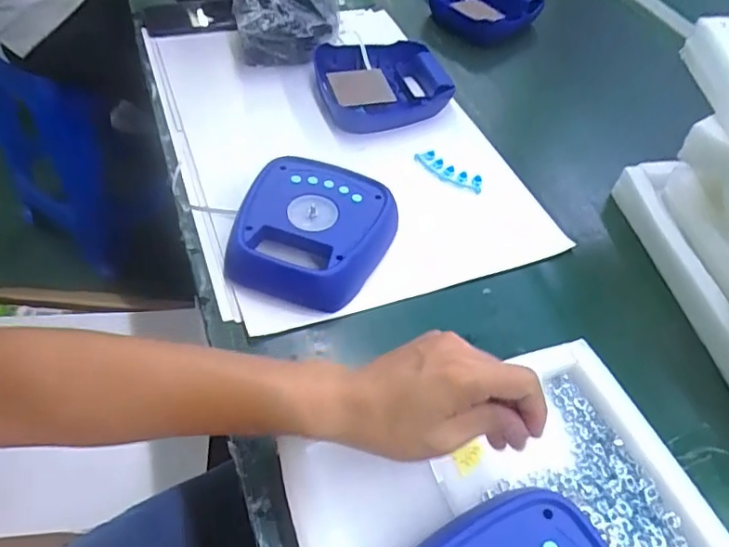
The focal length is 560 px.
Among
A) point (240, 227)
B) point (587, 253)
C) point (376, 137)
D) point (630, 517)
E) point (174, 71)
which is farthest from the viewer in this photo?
point (174, 71)

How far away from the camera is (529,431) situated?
39.0cm

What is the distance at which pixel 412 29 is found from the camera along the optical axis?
0.997m

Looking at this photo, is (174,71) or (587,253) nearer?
(587,253)

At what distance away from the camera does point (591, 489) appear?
43.8 centimetres

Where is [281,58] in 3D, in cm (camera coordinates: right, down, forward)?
(-12.3, -32.2, 83.0)

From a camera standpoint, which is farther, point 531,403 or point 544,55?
point 544,55

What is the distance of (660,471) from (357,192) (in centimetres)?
37.9

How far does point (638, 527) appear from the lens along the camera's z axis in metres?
0.423

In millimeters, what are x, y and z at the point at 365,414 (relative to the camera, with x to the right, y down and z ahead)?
(1, 93, 368)

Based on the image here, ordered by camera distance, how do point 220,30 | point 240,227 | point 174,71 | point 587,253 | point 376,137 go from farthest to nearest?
point 174,71
point 220,30
point 376,137
point 587,253
point 240,227

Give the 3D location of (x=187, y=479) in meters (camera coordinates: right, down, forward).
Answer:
(-0.221, 0.257, 0.694)

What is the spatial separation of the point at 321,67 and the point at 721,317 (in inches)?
24.98

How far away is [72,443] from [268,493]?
0.489ft

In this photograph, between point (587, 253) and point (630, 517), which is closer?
point (630, 517)

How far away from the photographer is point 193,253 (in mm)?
583

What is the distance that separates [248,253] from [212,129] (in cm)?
69.9

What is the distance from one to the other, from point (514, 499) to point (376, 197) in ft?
1.080

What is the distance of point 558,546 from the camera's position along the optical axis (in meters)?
0.377

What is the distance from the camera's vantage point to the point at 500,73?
3.149ft

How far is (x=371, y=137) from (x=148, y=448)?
1.583ft

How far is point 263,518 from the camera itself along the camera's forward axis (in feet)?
1.412

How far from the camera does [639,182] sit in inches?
26.24
